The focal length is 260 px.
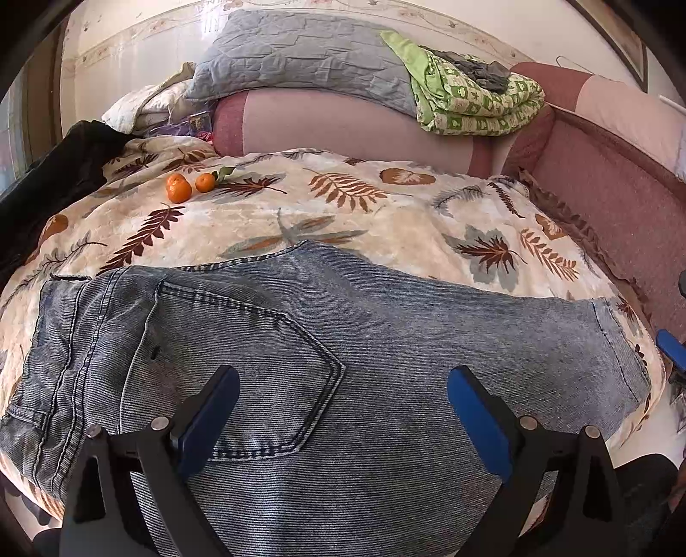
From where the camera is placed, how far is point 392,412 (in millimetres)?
138

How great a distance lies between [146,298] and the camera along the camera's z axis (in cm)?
14.6

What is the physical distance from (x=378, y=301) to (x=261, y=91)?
628 millimetres

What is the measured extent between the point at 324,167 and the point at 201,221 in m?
0.28

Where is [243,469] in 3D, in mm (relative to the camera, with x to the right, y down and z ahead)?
(-49, 86, 102)

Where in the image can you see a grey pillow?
(300, 56)

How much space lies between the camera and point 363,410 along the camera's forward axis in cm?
13.7

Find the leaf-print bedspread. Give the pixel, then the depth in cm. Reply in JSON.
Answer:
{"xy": [386, 214], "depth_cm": 32.4}

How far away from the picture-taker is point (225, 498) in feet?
0.29

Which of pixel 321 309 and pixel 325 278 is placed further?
pixel 325 278

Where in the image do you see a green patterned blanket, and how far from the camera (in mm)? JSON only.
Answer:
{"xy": [472, 103], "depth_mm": 439}

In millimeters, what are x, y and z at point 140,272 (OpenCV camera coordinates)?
(-153, -17, 158)

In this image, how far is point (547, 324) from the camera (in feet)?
0.70

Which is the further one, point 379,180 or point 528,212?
point 528,212

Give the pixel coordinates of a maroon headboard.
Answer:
(622, 193)

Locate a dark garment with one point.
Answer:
(56, 172)

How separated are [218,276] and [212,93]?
60.1cm

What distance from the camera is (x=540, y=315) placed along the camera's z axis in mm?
222

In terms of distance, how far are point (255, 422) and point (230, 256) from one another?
0.581 ft

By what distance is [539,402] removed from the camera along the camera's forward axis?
5.76 inches

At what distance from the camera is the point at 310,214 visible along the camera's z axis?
327 mm

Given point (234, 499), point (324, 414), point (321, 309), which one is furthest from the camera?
point (321, 309)
